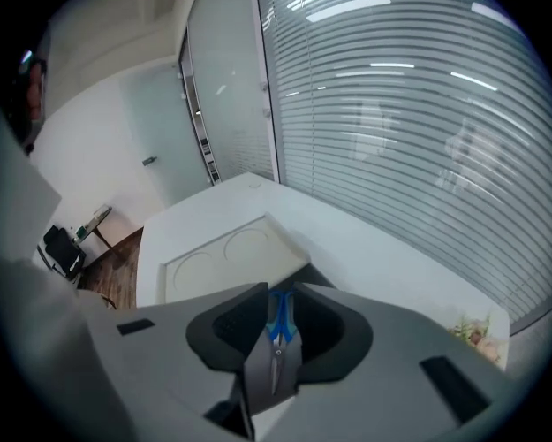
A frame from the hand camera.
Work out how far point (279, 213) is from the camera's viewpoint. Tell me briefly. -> The distance from the camera to point (279, 213) is 403 millimetres.
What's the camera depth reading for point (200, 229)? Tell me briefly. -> Judging by eye, point (200, 229) is 389 millimetres from the camera.
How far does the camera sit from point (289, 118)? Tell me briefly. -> The distance from the camera to point (289, 118) is 391 millimetres.
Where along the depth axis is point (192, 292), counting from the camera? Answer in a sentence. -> From where the picture was taken, point (192, 292) is about 176 millimetres away.
